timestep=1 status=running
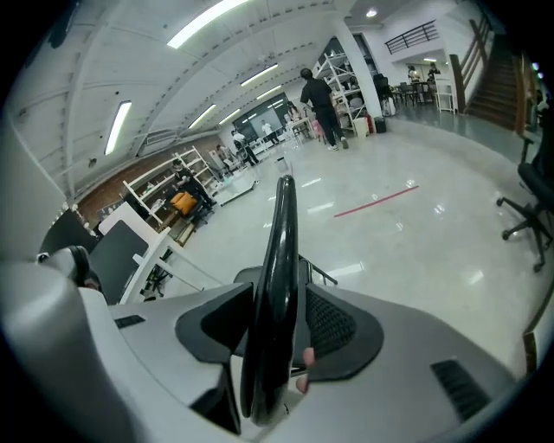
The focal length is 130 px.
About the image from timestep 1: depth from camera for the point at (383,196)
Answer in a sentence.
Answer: The point at (383,196) has a depth from the camera of 1.03m.
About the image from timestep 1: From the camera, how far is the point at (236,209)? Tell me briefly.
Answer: From the lens, the point at (236,209) is about 2.45m away.
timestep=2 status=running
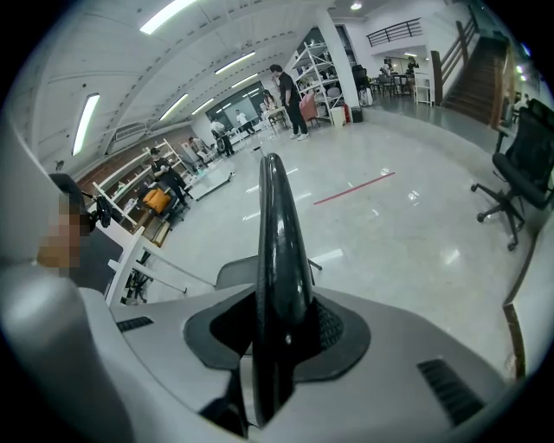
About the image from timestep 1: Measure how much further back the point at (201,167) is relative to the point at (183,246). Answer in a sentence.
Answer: The depth gap between the point at (183,246) and the farther point at (201,167) is 1.68m.
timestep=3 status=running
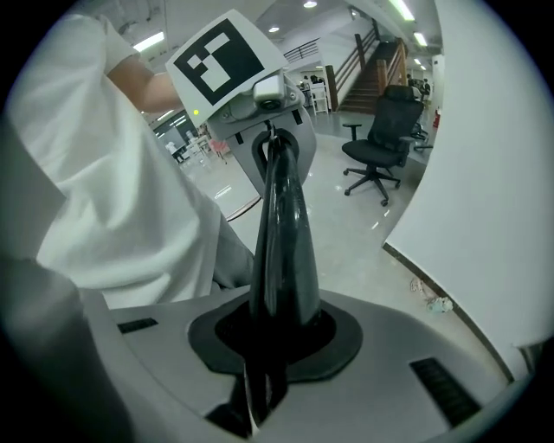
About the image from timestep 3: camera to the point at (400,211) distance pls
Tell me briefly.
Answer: The depth of the point at (400,211) is 1.00m.
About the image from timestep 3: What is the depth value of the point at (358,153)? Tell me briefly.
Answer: From the lens, the point at (358,153) is about 0.97m away.
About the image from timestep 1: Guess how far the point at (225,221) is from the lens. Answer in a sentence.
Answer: The estimated depth of the point at (225,221) from the camera is 2.31m.
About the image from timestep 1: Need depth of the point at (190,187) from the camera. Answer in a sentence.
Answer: The range from the camera to the point at (190,187) is 3.02m.
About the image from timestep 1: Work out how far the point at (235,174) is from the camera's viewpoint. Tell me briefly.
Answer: The point at (235,174) sits 2.79m from the camera.
